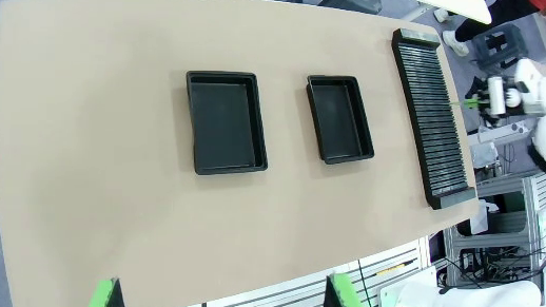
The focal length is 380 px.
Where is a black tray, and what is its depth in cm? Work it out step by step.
Position in the image: (229, 146)
Endpoints: (222, 72), (231, 172)
Apparent size = sqrt((231 - 222)**2 + (172 - 72)**2) = 100 px
True size ~ 18.7 cm
Distance from the camera = focal length * true size / apparent size = 380 * 18.7 / 100 = 71.1 cm
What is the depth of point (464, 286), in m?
1.902
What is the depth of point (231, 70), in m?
0.732
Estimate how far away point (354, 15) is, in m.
0.889
